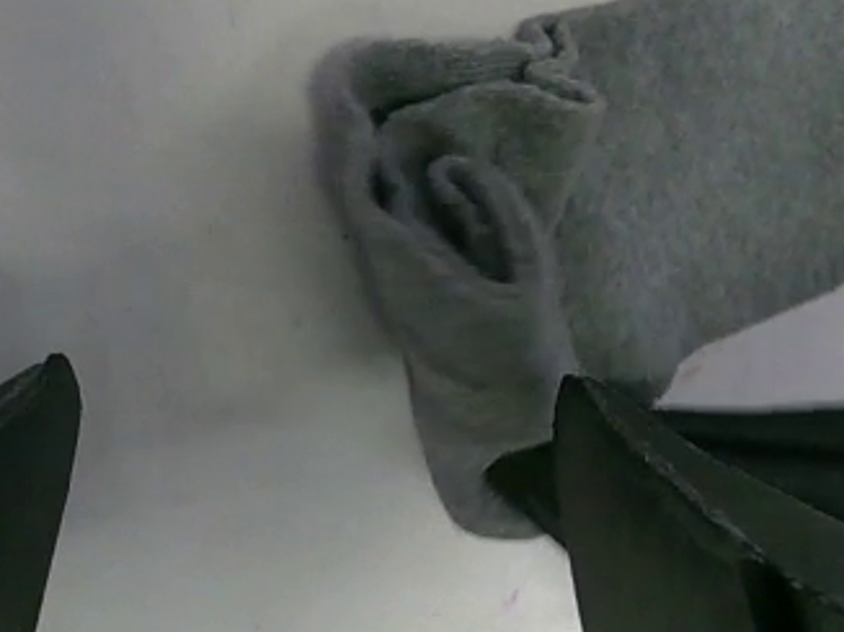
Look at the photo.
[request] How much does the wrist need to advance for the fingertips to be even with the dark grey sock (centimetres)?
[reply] 5.3 cm
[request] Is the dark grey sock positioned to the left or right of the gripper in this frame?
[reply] right
